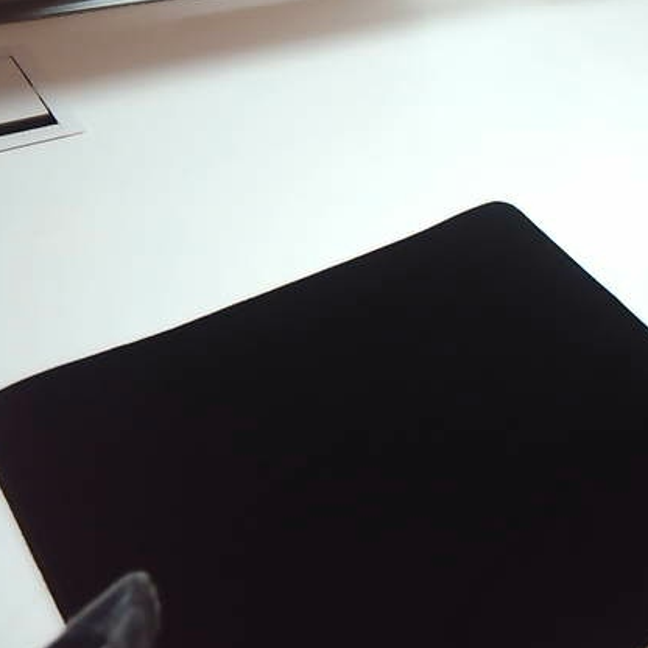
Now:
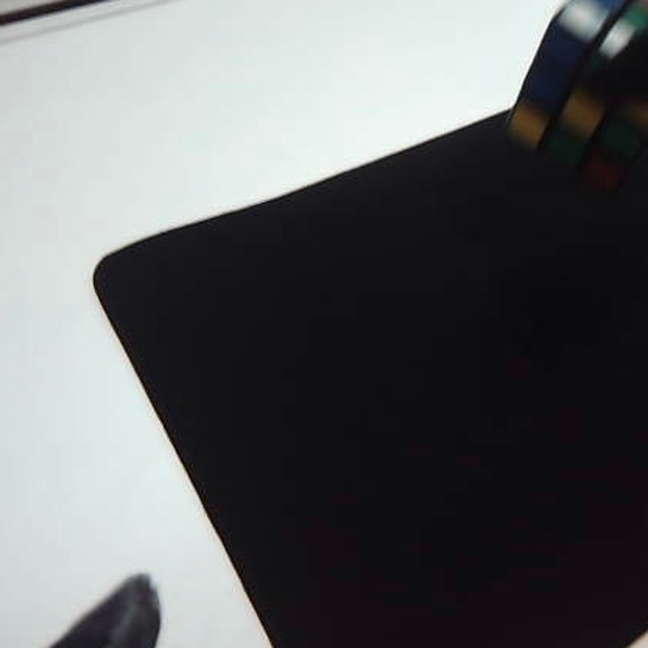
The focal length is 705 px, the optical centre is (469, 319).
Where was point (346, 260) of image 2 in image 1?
[241, 392]
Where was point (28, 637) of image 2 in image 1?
out of view
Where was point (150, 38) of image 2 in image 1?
[47, 174]
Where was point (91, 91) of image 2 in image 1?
out of view
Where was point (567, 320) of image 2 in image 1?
[459, 443]
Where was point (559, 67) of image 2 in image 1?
moved
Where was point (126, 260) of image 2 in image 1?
[12, 397]
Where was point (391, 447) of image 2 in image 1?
[284, 584]
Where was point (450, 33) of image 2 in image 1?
[347, 170]
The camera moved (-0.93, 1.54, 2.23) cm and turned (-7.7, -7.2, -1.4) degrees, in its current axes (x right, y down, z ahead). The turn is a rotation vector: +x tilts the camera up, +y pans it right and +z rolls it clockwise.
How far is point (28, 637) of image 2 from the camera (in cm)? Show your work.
Match in image 1: out of view, so can't triangulate
Depth ≈ 26.7 cm
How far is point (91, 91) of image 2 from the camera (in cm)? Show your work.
Match in image 1: out of view, so can't triangulate
Depth ≈ 42.3 cm
